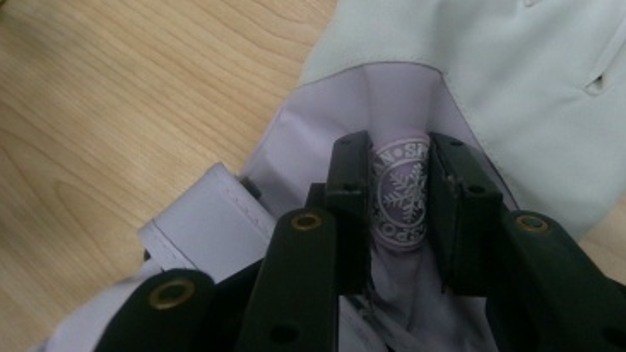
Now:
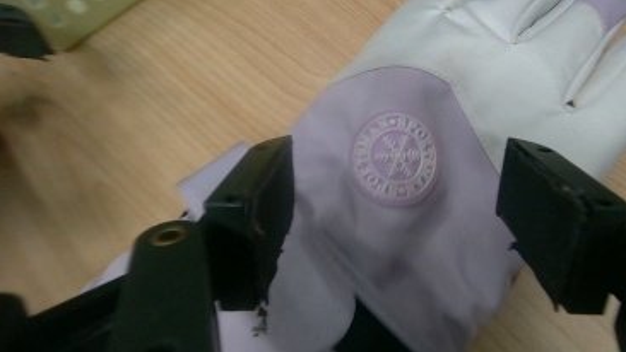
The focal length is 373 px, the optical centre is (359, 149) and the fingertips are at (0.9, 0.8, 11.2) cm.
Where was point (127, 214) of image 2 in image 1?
[99, 214]
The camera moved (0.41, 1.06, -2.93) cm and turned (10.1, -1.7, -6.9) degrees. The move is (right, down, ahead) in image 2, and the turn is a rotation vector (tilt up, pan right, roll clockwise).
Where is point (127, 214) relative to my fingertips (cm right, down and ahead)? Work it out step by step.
In image 1: (99, 214)
Lens distortion: small
Without the rotation = (99, 214) rotated by (-10.1, 1.7, 6.9) degrees = (95, 250)
Parallax in y = 250 − 214 = 36 px
Pixels from centre = 250 − 149 = 101 px
Depth = (focal length × move down − pixels from centre × move ahead) ÷ parallax = (373 × 1.06 − 101 × (-2.93)) ÷ 36 = (395.38 − (-295.93)) ÷ 36 = 691.31 ÷ 36 = 19.2 cm
Right of the camera ≈ -12.1 cm
Down from the camera ≈ 3.4 cm
From the fingertips = (right, down, depth) − fingertips = (-12.1, 3.4, 19.2) − (0.9, 0.8, 11.2) = (-13.0, 2.6, 8.0) cm
Between the fingers? no
